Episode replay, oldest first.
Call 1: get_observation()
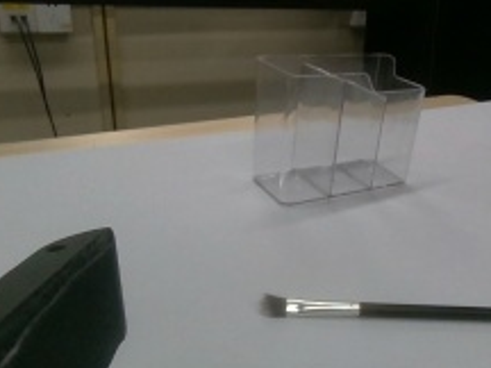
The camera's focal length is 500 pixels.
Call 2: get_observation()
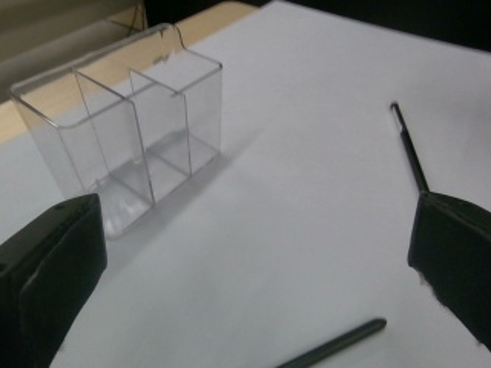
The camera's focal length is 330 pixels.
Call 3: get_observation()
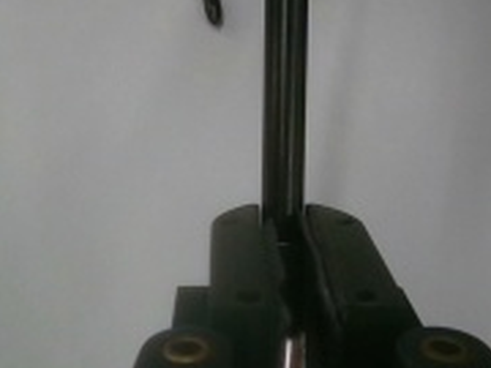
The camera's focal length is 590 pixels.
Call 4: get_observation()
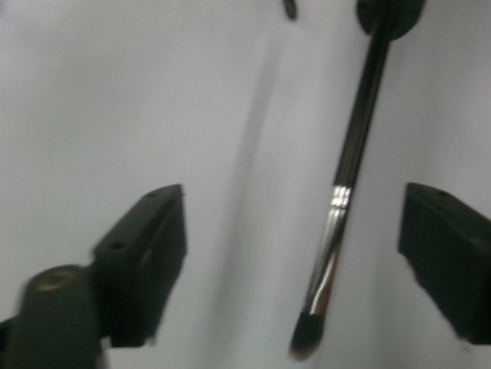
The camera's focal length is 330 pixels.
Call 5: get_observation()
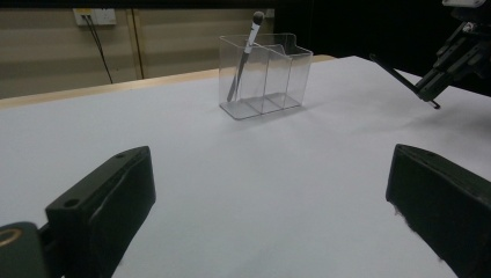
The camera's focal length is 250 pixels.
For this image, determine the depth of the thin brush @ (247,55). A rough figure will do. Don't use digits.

thirty-one centimetres

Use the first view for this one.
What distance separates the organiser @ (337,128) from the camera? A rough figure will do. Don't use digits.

thirty-seven centimetres

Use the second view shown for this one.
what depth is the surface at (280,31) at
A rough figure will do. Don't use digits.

fifty centimetres

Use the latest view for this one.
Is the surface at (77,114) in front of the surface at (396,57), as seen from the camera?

yep

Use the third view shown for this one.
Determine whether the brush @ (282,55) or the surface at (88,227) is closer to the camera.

the brush @ (282,55)

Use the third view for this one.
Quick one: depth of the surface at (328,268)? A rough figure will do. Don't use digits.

eight centimetres

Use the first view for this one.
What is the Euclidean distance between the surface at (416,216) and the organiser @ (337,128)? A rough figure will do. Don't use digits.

nine centimetres

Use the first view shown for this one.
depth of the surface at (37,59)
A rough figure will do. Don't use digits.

one hundred forty-two centimetres

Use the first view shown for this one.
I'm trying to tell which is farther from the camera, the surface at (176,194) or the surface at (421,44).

the surface at (421,44)

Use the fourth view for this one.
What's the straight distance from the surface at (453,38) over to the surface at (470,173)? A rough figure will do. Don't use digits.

eight centimetres

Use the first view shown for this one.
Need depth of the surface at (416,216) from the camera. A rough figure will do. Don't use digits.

thirty-seven centimetres

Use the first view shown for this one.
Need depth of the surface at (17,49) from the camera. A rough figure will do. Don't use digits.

one hundred forty centimetres

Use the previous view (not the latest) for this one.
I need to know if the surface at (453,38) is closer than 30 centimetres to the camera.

yep

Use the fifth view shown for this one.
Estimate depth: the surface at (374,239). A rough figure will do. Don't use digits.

twenty-one centimetres

